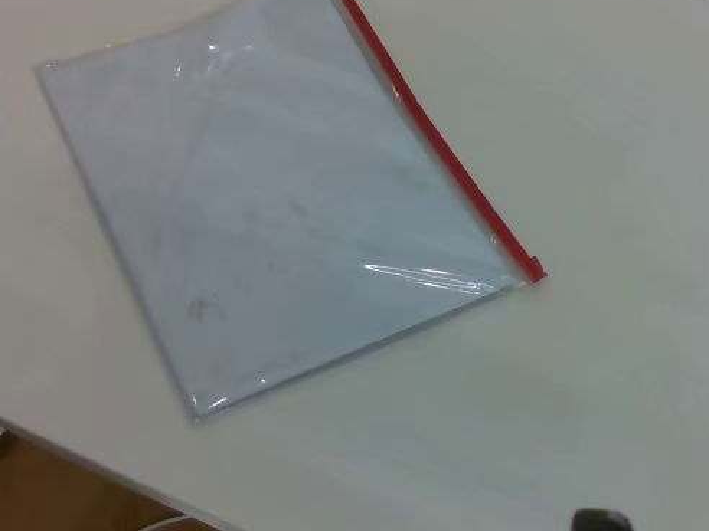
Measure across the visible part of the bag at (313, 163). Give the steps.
Real size ≈ 23.4 cm
Endpoints: (114, 245), (427, 117)
Apparent size = √((427 - 114)² + (245 - 117)²) = 338 px
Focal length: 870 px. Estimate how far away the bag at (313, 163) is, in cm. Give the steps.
Depth = focal length × real size / apparent size = 870 × 23.4 / 338 = 60.2 cm
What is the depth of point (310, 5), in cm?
69.5
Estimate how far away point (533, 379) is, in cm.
53.4
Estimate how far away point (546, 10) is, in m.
0.717
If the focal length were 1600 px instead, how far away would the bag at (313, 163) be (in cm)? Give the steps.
Depth = focal length × real size / apparent size = 1600 × 23.4 / 338 = 110.8 cm
